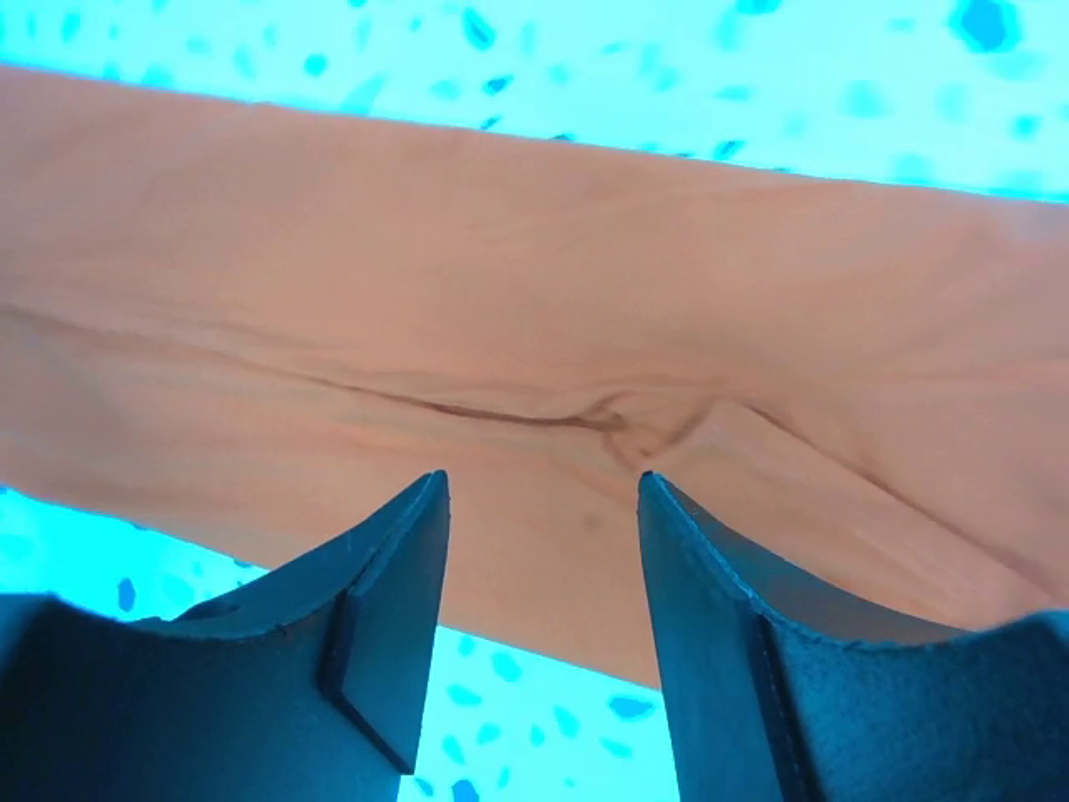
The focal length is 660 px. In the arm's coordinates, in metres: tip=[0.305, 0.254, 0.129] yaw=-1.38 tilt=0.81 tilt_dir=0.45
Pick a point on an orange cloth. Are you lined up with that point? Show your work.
Orange cloth: pixel (276, 313)
Going straight down, the gripper lands at: (619, 427)
Error right in the picture ≈ -0.154 m
Error up in the picture ≈ 0.046 m
Picture right, in the arm's axes = (cos(yaw), sin(yaw)) = (cos(-1.38), sin(-1.38)) = (0.190, -0.982)
Picture up, in the arm's axes = (-sin(yaw), cos(yaw)) = (0.982, 0.190)
Move = error right · picture right + error up · picture up = -0.154 · (0.190, -0.982) + 0.046 · (0.982, 0.190) = (0.016, 0.160) m
New position = tip + move = (0.305, 0.254) + (0.016, 0.160) = (0.321, 0.414) m
Length of the move = √(0.016² + 0.160²) = 0.161 m
Lined up (within 0.02 m)? 0.161 ≥ 0.02, so no
